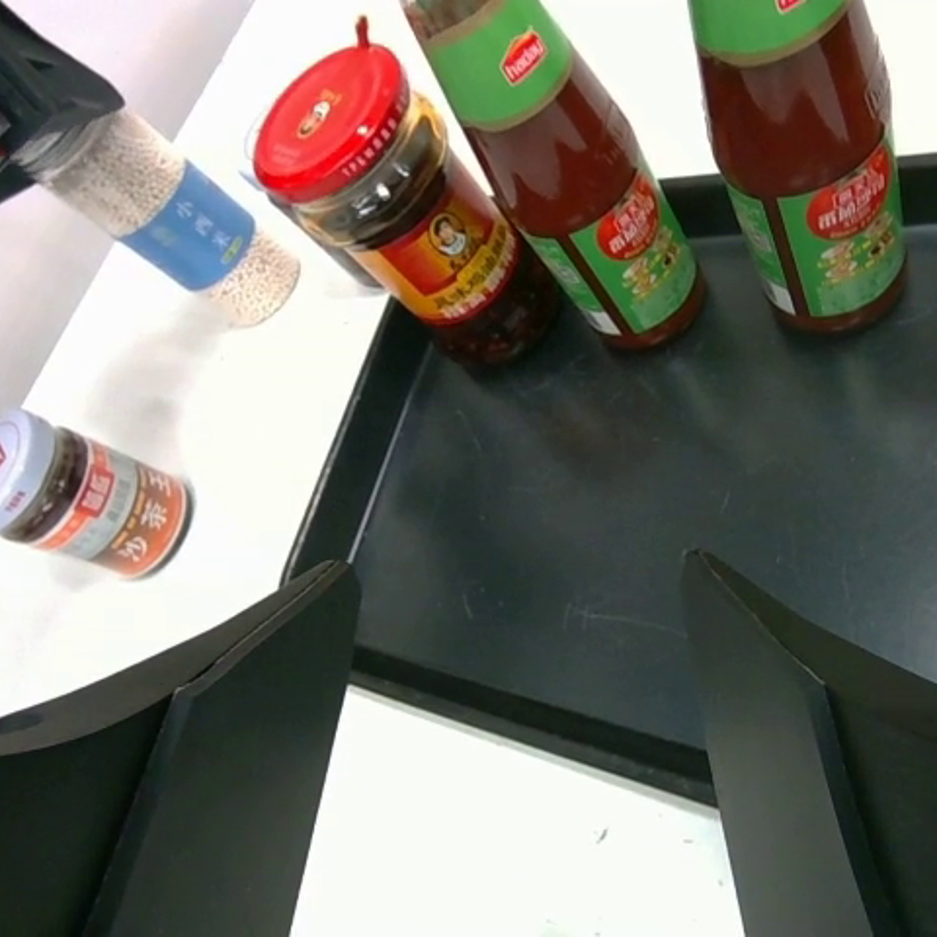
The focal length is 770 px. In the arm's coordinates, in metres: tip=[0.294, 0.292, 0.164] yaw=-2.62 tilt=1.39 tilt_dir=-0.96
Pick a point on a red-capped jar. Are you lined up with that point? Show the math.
Red-capped jar: pixel (352, 147)
Spot straight below the gripper: (723, 709)
Offset right in the image ≈ -0.064 m
Offset up in the image ≈ 0.163 m
Image right, in the arm's axes = (cos(yaw), sin(yaw)) = (cos(-2.62), sin(-2.62)) = (-0.867, -0.498)
Image up, in the arm's axes = (-sin(yaw), cos(yaw)) = (0.498, -0.867)
Move = offset right * image right + offset up * image up = -0.064 * (-0.867, -0.498) + 0.163 * (0.498, -0.867) = (0.137, -0.109) m
New position = tip + move = (0.294, 0.292) + (0.137, -0.109) = (0.431, 0.183) m
Distance to move = sqrt(0.137^2 + (-0.109)^2) = 0.175 m
Lined up (within 0.02 m)? 0.175 >= 0.02, so no
